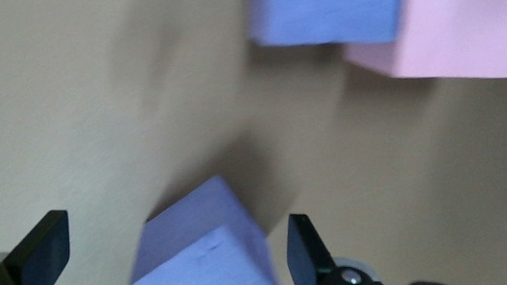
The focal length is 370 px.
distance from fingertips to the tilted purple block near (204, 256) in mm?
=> about 35 millimeters
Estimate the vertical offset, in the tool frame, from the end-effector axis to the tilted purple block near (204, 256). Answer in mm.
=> 24 millimeters down
